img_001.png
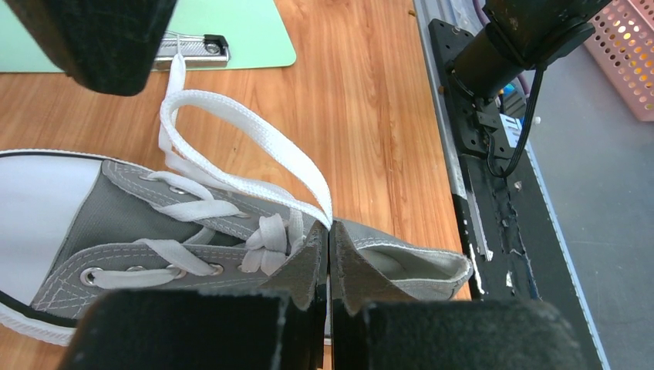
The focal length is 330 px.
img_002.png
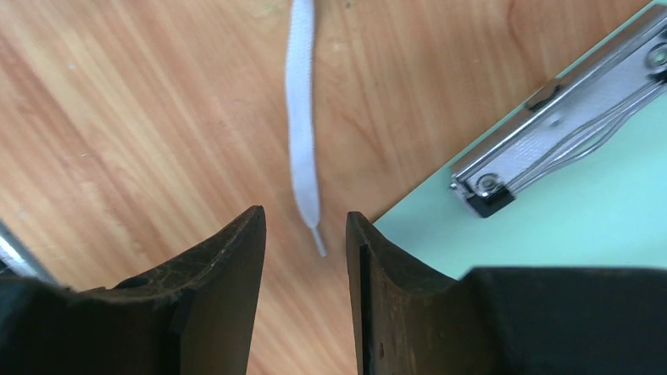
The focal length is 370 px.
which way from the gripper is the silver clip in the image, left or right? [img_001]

Left

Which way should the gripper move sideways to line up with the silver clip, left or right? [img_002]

Right

